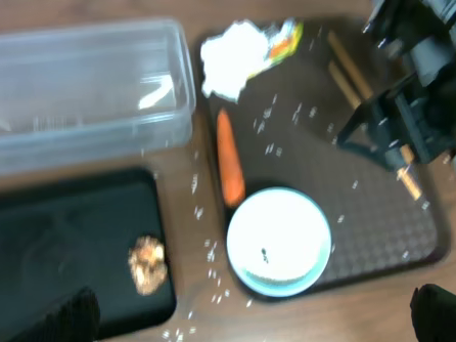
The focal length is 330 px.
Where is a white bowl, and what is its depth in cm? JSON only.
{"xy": [278, 230], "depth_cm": 41.8}
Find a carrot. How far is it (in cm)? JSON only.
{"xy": [232, 182], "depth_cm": 41.8}
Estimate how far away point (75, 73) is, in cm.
43.5
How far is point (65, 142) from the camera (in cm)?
36.6
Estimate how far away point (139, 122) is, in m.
0.36
